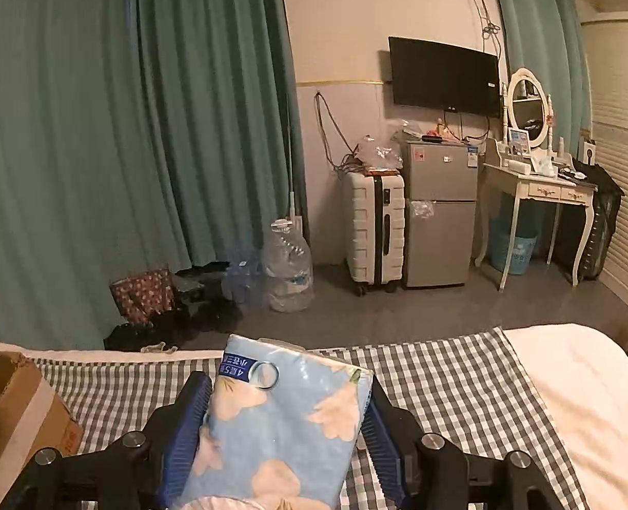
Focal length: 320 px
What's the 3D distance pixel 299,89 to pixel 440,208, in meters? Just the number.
1.022
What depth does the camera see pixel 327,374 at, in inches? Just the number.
3.6
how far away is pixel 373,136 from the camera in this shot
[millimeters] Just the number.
1767
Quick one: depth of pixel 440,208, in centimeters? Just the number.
152.6
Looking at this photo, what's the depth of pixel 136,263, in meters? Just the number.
1.585
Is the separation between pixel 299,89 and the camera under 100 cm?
No.
